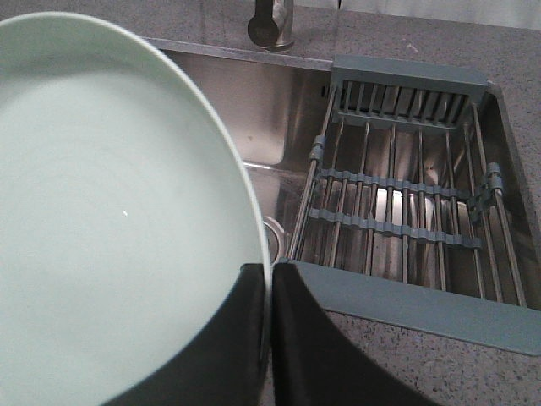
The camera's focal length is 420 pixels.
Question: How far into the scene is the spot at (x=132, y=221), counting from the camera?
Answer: About 15.2 cm

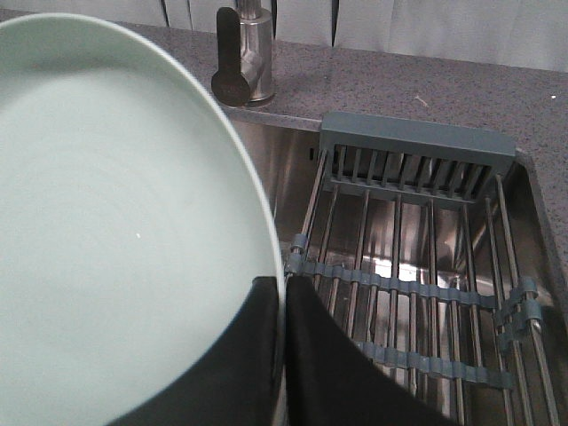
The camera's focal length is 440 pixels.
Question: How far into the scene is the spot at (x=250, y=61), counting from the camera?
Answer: About 42.5 cm

